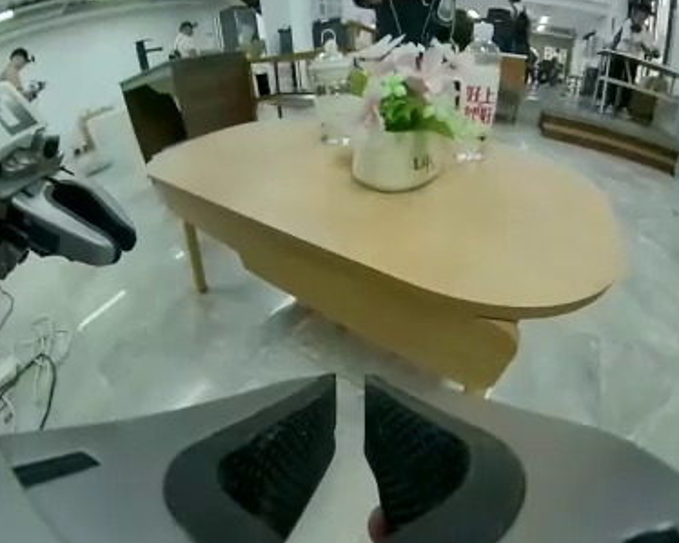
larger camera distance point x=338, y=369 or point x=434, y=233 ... Point x=338, y=369.
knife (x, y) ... Not in view.
